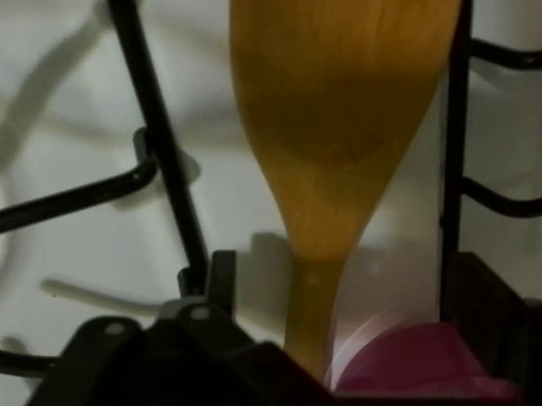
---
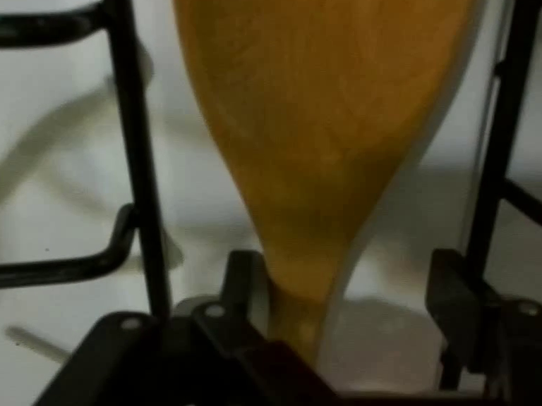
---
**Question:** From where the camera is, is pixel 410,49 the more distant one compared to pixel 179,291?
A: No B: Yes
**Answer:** A

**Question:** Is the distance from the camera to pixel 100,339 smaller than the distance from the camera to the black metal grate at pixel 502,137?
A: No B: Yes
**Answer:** B

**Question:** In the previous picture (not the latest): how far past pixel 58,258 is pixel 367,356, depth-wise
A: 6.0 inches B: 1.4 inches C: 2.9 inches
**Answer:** B

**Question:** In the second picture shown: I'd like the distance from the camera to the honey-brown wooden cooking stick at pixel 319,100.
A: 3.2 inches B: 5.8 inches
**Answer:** B

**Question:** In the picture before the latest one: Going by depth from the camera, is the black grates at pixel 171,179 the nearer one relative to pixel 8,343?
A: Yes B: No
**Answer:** A

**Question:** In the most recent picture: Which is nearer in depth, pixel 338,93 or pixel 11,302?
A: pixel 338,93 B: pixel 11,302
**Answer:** A

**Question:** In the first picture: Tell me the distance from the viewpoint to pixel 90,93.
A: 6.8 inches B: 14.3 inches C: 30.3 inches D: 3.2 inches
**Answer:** A

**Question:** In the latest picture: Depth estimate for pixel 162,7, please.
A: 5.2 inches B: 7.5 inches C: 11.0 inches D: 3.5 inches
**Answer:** A

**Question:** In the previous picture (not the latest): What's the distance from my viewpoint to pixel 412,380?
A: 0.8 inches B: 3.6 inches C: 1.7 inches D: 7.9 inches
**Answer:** D

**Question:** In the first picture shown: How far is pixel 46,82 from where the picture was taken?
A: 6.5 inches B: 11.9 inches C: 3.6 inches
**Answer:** A

